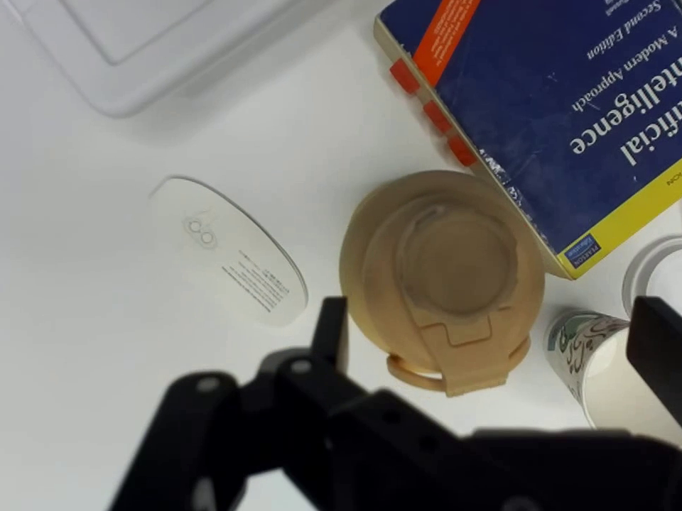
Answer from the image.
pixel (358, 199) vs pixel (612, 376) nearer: Pixel (612, 376).
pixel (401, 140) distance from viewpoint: 41.6 centimetres.
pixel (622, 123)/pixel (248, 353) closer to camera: Pixel (622, 123).
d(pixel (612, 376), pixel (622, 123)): 18.4 centimetres.
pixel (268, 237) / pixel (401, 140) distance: 13.3 centimetres.
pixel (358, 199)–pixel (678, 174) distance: 24.3 centimetres.
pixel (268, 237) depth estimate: 42.9 centimetres.
